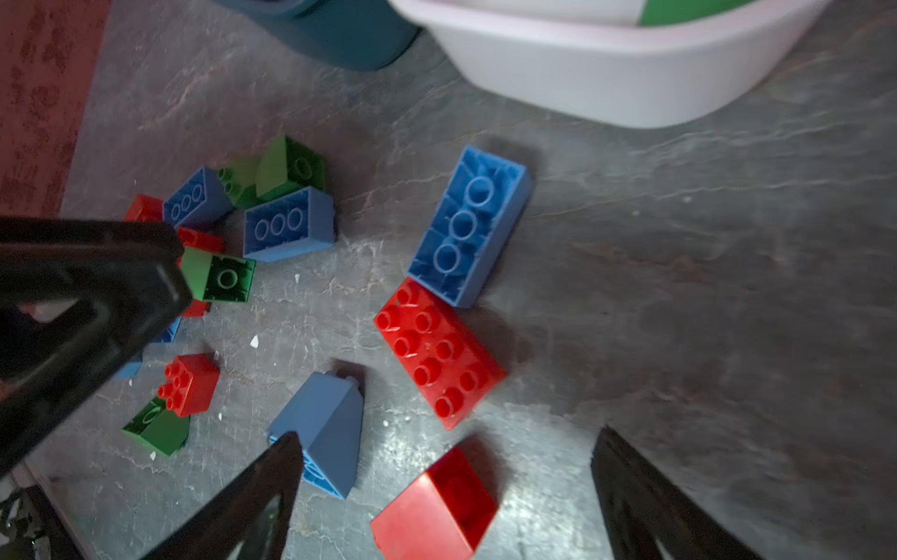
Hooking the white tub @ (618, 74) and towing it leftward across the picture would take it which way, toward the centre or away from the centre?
Toward the centre.
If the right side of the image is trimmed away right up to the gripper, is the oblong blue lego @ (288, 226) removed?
No.
